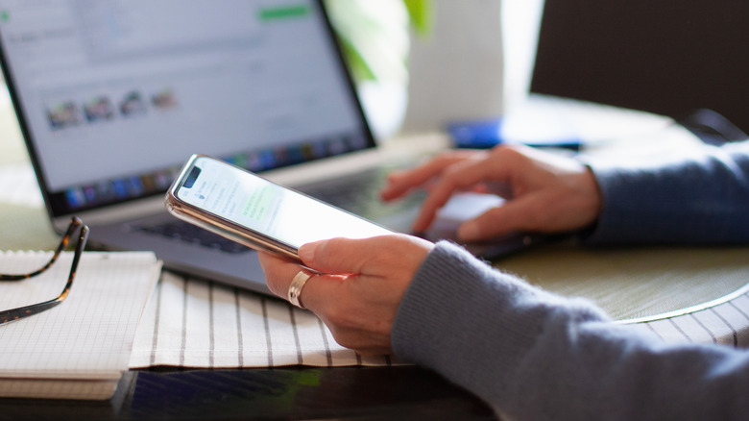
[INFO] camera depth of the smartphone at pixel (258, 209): 53.9 centimetres.
